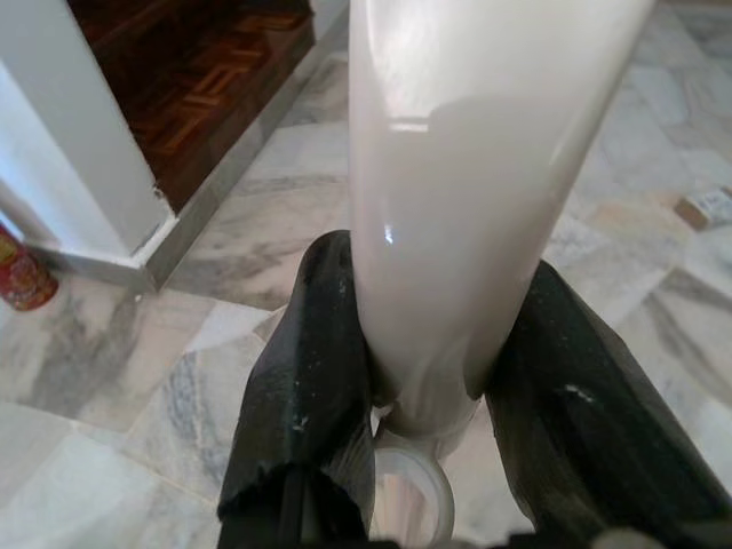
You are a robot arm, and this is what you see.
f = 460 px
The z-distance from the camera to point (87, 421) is 85.8 centimetres.
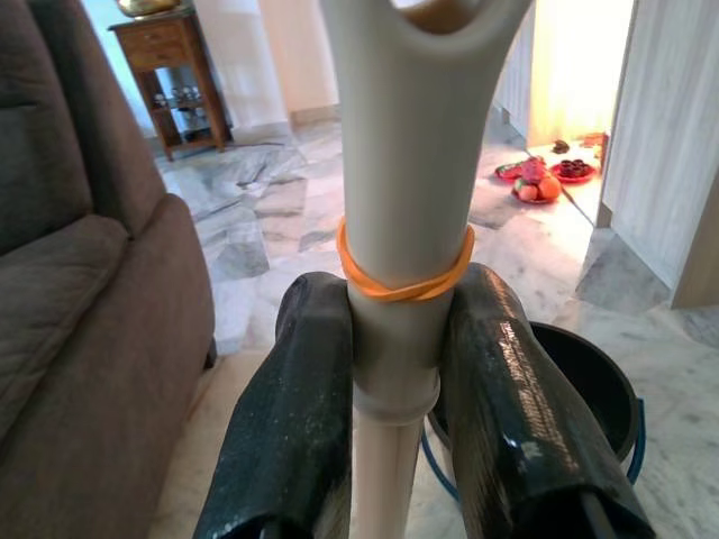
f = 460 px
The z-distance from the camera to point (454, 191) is 6.6 centimetres.
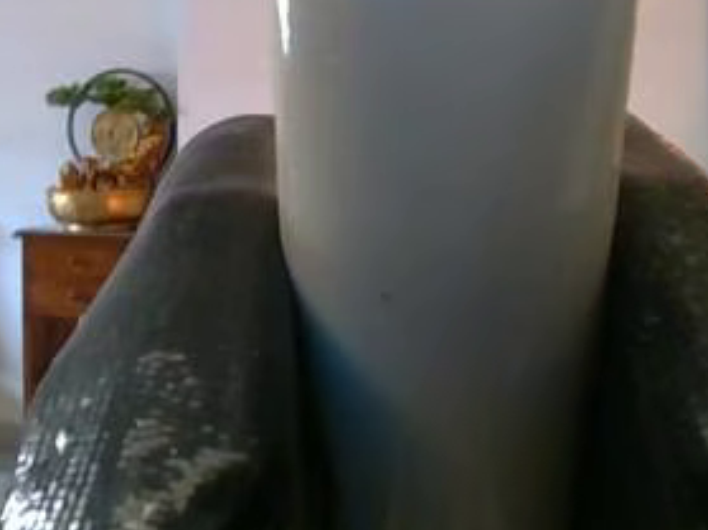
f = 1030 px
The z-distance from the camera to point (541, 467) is 7.0 centimetres.
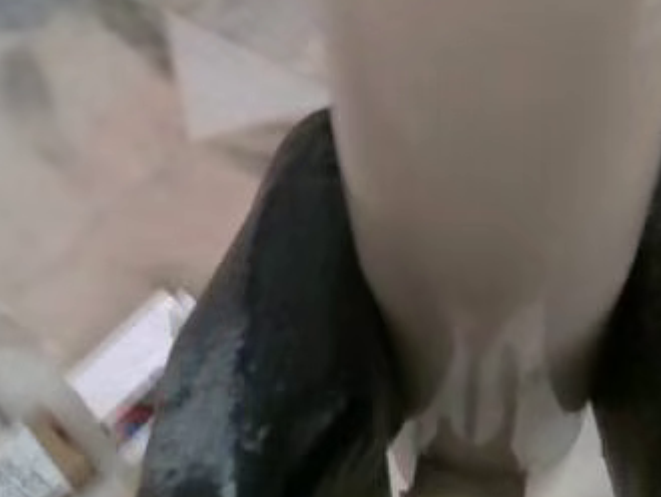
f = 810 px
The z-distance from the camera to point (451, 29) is 7.0 centimetres.
